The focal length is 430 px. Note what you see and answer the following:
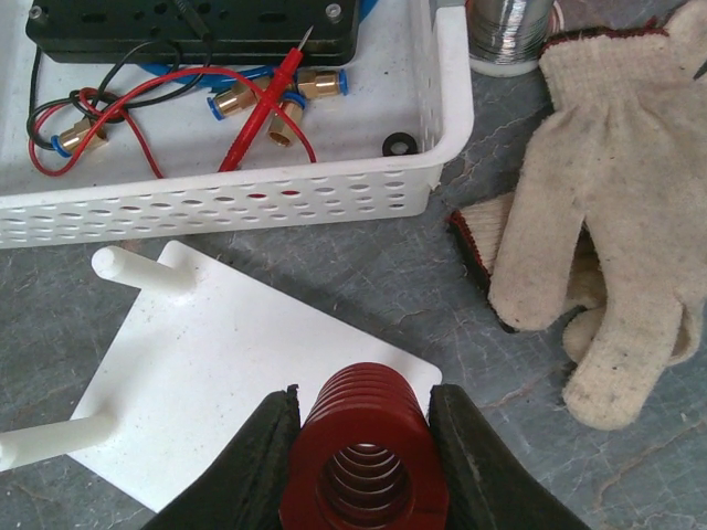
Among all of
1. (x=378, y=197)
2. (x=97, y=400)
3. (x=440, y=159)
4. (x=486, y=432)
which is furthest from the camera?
(x=97, y=400)

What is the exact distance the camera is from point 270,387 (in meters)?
0.21

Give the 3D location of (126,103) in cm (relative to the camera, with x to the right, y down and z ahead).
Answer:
(-13.4, -9.6, 25.4)

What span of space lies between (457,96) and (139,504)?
24.2 cm

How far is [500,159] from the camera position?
231 mm

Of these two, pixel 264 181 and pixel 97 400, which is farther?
pixel 97 400

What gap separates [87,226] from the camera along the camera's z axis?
210 millimetres

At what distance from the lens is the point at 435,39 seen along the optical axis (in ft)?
0.54

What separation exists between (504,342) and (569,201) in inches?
2.90

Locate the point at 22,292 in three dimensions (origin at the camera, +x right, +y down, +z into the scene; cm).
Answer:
(-19.3, 1.7, 24.9)

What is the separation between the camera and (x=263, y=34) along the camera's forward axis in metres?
0.23

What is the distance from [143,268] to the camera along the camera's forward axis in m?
0.18

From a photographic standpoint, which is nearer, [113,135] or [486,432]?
[486,432]

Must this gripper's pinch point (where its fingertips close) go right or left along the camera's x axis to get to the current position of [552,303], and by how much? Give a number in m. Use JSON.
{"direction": "right", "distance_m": 0.088}

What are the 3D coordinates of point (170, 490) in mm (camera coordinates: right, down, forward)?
(-86, 109, 203)

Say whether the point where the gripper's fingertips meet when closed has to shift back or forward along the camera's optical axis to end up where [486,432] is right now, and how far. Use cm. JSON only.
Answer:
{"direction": "back", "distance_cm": 2.8}

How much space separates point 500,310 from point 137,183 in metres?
0.16

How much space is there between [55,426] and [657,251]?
0.870 feet

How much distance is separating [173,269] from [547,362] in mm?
187

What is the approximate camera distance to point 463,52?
0.16 m

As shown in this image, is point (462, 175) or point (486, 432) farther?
point (462, 175)

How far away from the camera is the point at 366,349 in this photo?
205 millimetres

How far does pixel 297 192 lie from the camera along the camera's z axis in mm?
186

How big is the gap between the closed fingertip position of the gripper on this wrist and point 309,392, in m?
0.11

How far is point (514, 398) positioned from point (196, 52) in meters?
0.25

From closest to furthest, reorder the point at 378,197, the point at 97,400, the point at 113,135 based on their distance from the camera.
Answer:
the point at 378,197, the point at 97,400, the point at 113,135

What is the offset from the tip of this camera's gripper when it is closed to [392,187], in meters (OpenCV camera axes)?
(0.017, -0.065, 0.087)
